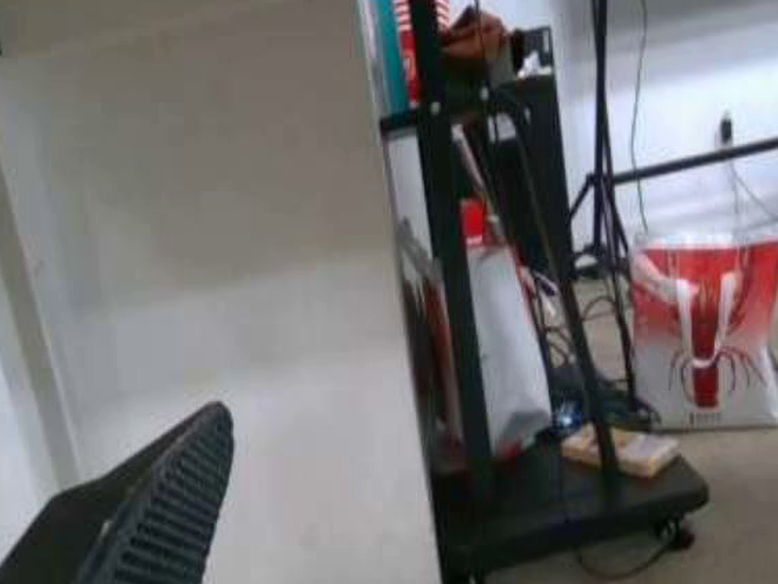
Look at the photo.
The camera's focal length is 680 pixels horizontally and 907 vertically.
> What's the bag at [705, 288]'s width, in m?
around 0.262 meters
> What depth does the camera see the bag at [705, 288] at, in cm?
around 135.4 centimeters
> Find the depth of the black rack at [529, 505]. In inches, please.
around 43.5 inches
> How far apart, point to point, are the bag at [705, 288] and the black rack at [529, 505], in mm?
around 538 millimeters
